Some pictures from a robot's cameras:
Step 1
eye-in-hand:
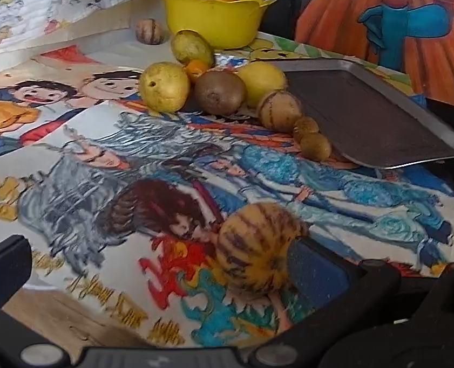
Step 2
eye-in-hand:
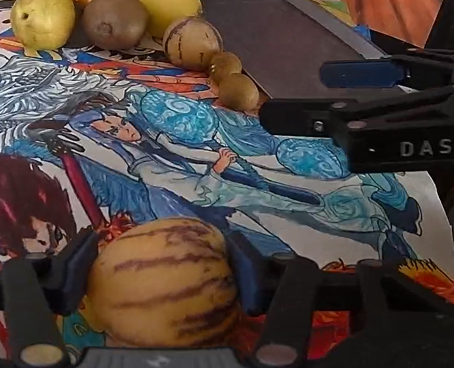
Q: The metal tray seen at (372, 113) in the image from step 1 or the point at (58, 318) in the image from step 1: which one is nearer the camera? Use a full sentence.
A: Comparing how far the metal tray seen at (372, 113) in the image from step 1 and the point at (58, 318) in the image from step 1 are from the camera, the nearer is the point at (58, 318) in the image from step 1.
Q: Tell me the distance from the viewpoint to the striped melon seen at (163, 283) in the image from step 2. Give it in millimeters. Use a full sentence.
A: The camera is separated from the striped melon seen at (163, 283) in the image from step 2 by 115 millimeters.
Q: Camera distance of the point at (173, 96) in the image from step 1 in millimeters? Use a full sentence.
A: As far as I can tell, the point at (173, 96) in the image from step 1 is 393 millimeters from the camera.
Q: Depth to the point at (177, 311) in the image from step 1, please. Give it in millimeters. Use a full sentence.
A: The estimated depth of the point at (177, 311) in the image from step 1 from the camera is 194 millimeters.
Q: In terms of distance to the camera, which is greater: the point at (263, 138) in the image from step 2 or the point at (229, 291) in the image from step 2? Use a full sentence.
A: For the point at (263, 138) in the image from step 2 versus the point at (229, 291) in the image from step 2, the deeper object is the point at (263, 138) in the image from step 2.
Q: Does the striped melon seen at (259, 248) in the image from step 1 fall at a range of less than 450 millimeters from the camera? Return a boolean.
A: True
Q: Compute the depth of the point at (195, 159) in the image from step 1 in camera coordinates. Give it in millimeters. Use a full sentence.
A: The range from the camera to the point at (195, 159) in the image from step 1 is 330 millimeters.
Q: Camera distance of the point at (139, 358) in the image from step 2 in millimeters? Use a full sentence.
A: The distance from the camera to the point at (139, 358) in the image from step 2 is 58 millimeters.
